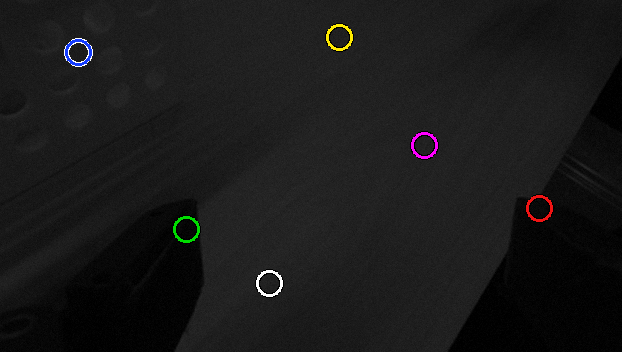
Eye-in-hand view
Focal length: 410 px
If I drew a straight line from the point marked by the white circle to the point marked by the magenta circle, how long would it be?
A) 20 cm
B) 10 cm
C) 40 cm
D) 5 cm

B

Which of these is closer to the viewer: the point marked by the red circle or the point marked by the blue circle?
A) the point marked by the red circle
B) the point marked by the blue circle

A

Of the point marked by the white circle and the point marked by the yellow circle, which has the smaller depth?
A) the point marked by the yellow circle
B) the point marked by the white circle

B

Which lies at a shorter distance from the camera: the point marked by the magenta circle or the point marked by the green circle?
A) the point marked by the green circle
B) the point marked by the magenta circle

A

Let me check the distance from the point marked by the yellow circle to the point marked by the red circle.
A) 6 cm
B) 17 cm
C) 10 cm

B

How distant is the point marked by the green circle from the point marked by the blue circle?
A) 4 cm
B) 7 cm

B

